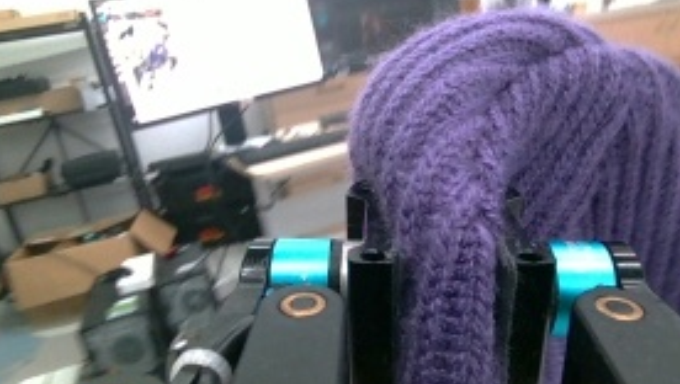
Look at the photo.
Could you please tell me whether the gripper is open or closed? The gripper looks closed around something it is holding.
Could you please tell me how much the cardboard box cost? Sorry, I can't tell from a photo.
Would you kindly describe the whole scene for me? A black gripper with bright blue parts holds a purple ribbed knitted item in the foreground. Behind it is a blurry, cluttered room with shelves on the left, an open cardboard box and a bright white screen or board near the top.
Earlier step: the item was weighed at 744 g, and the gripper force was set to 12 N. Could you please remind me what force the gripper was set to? It was set to 12 N.
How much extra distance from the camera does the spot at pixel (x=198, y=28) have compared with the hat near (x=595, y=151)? 1.49 meters.
